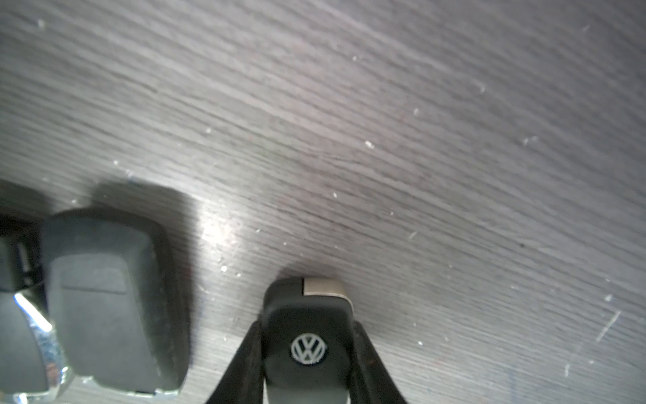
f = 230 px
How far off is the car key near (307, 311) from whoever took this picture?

7.4 centimetres

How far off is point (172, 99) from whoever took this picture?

6.8 centimetres

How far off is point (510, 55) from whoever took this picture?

6.7 centimetres

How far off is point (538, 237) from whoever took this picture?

8.5 centimetres

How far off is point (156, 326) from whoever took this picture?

7.5 centimetres

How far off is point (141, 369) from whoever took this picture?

8.1 centimetres

